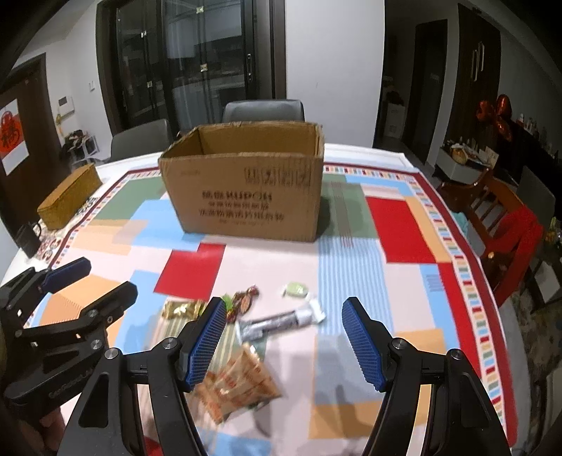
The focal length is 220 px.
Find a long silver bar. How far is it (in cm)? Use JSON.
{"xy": [277, 321], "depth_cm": 23.3}
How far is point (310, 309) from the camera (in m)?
0.246
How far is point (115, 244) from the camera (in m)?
0.343
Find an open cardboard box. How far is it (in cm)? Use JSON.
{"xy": [246, 196], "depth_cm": 28.3}
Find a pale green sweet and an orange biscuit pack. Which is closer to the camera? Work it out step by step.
Pale green sweet: pixel (296, 289), depth ≈ 27.1 cm
Orange biscuit pack: pixel (235, 382), depth ≈ 16.7 cm
Compare the depths: 16.7 < 27.1
Closer: orange biscuit pack
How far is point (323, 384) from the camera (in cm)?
19.3
